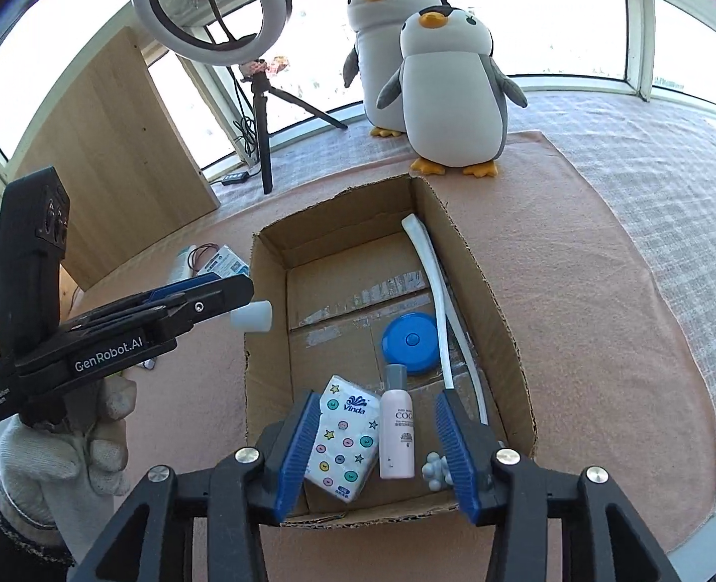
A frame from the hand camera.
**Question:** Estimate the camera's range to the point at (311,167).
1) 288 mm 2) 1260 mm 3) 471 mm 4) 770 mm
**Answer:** 3

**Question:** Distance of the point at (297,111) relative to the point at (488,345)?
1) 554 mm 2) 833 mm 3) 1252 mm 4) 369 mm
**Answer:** 1

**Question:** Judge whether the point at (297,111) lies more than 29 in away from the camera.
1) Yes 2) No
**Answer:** 2

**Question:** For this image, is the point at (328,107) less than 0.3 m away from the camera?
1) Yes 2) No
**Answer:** 2

